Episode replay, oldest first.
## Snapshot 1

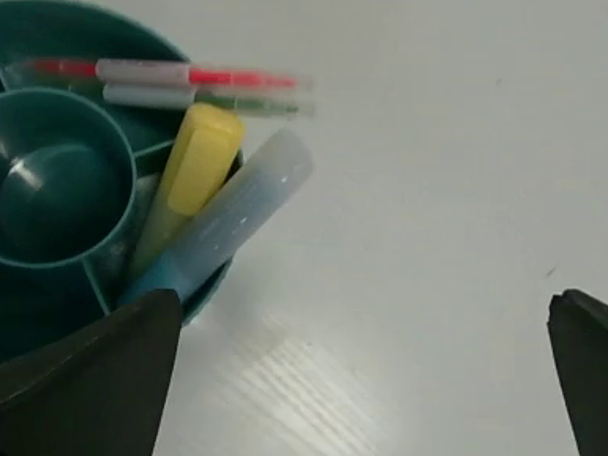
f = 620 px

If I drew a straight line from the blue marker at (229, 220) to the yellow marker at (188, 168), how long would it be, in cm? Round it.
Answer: 3
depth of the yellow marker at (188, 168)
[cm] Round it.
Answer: 25
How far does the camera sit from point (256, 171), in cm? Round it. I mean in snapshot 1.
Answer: 24
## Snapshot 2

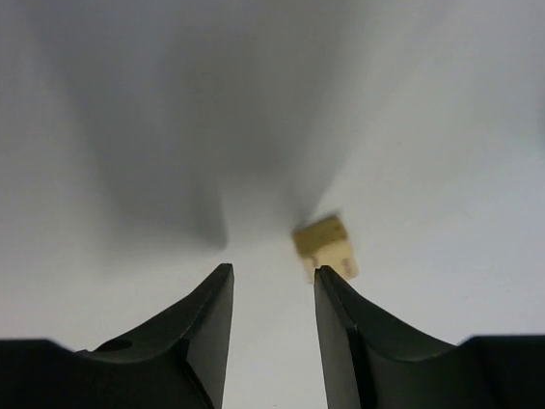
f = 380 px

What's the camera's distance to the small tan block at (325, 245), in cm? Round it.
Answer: 17
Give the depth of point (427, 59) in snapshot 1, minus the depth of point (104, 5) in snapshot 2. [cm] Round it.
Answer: 31
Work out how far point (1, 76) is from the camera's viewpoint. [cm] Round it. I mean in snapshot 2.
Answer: 10
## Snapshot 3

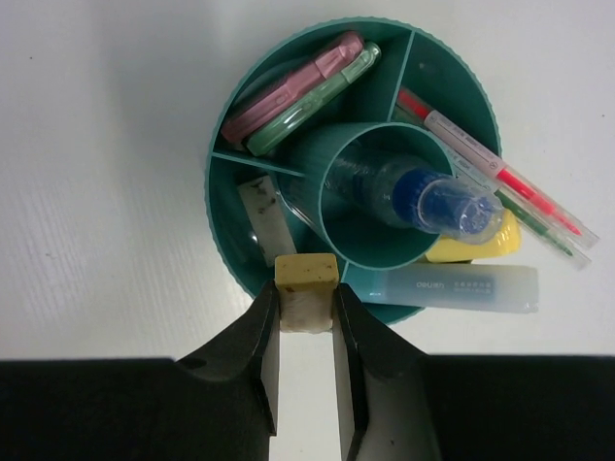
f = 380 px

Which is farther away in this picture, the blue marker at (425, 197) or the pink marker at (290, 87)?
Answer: pink marker
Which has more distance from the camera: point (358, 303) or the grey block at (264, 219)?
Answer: grey block at (264, 219)
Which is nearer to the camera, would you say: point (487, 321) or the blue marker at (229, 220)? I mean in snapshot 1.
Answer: blue marker at (229, 220)
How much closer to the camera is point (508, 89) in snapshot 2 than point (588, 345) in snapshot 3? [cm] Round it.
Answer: 24
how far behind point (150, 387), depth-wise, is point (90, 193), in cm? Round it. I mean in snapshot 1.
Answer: 18
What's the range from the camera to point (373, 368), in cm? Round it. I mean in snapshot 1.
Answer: 37
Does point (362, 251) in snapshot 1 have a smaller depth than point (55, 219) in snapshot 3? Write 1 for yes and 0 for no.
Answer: 0
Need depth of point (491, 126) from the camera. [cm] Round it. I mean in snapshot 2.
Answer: 15
